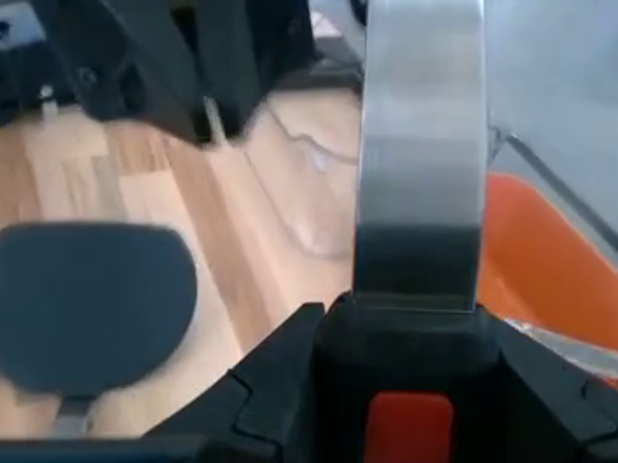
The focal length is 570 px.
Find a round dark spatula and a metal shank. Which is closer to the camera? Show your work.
Round dark spatula: pixel (82, 287), depth ≈ 34.5 cm
Metal shank: pixel (425, 126), depth ≈ 8.1 cm
Compare the depths: 8.1 < 34.5
Closer to the camera: metal shank
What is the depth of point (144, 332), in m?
0.344
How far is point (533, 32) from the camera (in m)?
3.278
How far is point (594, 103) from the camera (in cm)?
277.8
